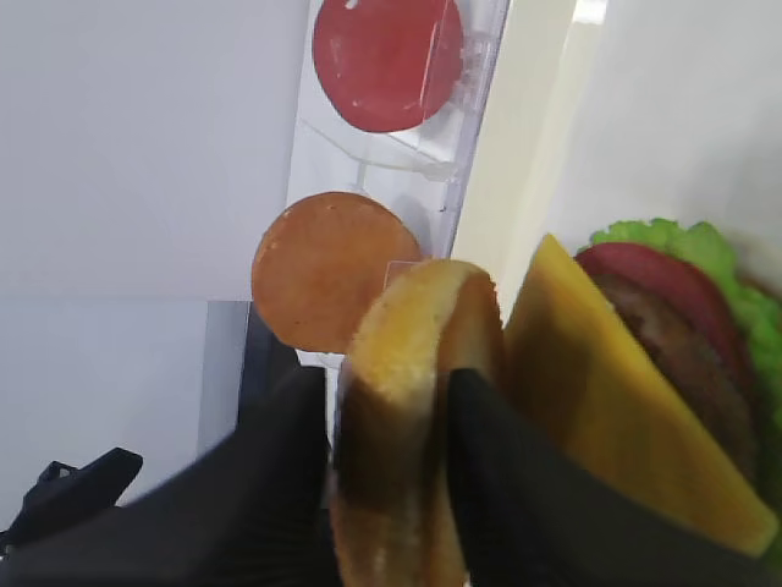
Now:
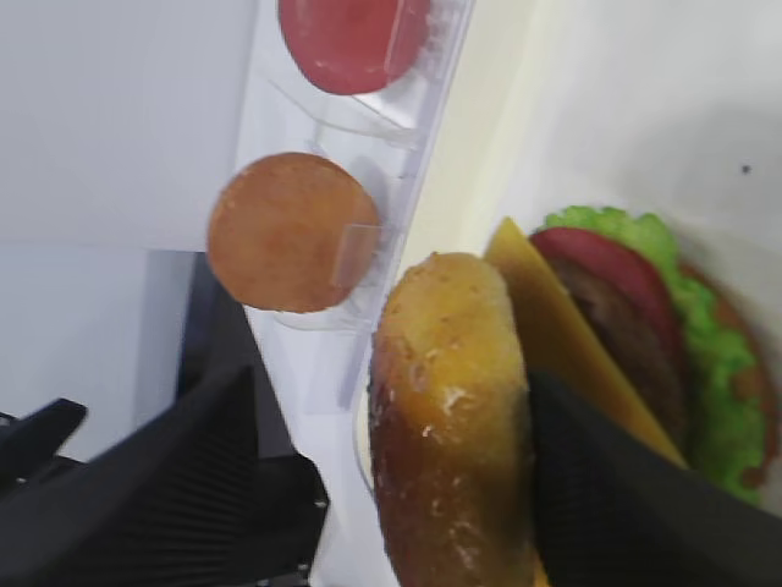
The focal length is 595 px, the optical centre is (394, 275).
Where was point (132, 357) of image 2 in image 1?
[193, 407]
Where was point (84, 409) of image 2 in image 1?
[141, 458]
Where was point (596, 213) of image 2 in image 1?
[645, 226]
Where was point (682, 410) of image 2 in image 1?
[752, 433]
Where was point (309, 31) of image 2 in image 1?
[344, 72]
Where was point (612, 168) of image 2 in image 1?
[658, 181]
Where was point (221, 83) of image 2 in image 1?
[270, 136]
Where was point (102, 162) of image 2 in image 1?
[160, 217]
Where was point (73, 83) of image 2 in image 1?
[133, 145]
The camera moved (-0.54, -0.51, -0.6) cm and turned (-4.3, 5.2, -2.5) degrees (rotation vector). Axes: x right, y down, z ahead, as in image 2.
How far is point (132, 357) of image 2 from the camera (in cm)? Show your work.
In image 1: (193, 407)
Lens distortion: small
With the camera's turn undone = (193, 407) rotated by (4.3, -5.2, 2.5) degrees = (129, 354)
Shift in x = 129 - 132 = -3 px, too small to triangulate
Depth by eye ≈ 136.1 cm
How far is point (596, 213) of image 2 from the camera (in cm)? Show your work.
In image 1: (645, 226)
Lens distortion: small
With the camera's turn undone = (645, 226) rotated by (4.3, -5.2, 2.5) degrees = (588, 193)
Shift in y = 193 - 213 = -20 px
Pixels from centre = 193 - 275 = -82 px
Depth = (focal length × move down - pixels from centre × move ahead) / shift = (595 × (-0.51) - (-82) × (-0.6)) / (-20) = (-303.45 - 49.2) / (-20) = -352.65 / (-20) = 17.6 cm
